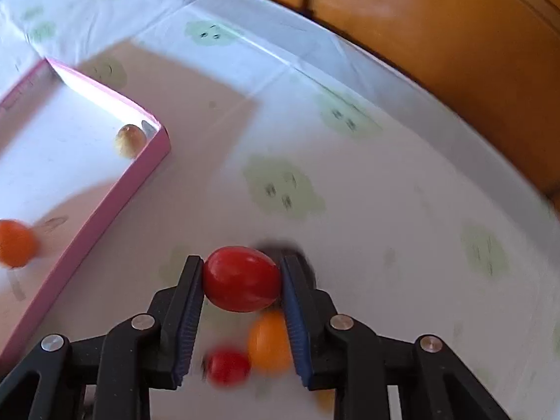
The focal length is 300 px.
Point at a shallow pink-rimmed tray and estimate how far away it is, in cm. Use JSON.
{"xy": [43, 162], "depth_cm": 22.4}
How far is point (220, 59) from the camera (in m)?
0.275
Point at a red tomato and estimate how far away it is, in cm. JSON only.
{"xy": [240, 278], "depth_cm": 10.4}
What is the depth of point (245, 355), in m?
0.165
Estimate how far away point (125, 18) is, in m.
0.311
